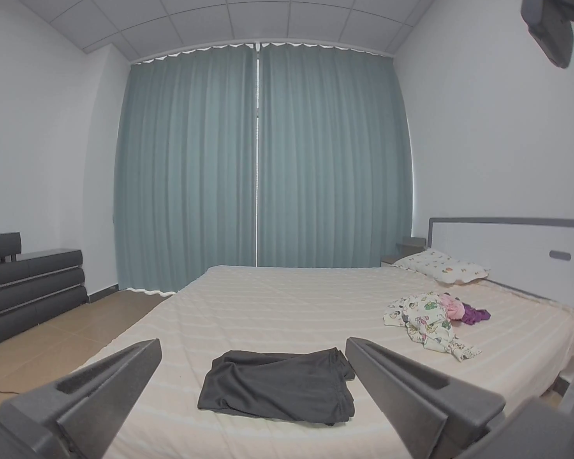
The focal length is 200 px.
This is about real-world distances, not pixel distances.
[INFO] distance from point (213, 217) to point (142, 288): 1.20 m
[INFO] depth at point (261, 133): 1.93 m
[INFO] point (243, 190) camera distance: 1.93 m
[INFO] depth to point (213, 217): 1.92 m
[INFO] point (83, 304) distance from point (419, 211): 3.56 m
